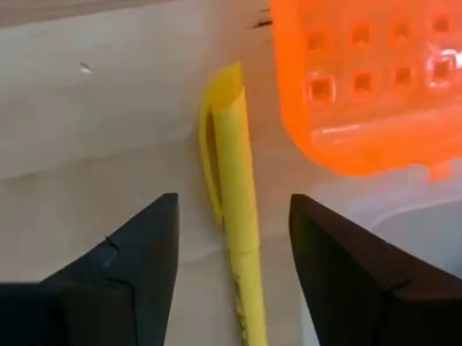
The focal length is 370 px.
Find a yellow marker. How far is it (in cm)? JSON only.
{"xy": [224, 105], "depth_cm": 12.1}
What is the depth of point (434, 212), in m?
0.151
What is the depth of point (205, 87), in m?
0.123
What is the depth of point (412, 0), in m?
0.132
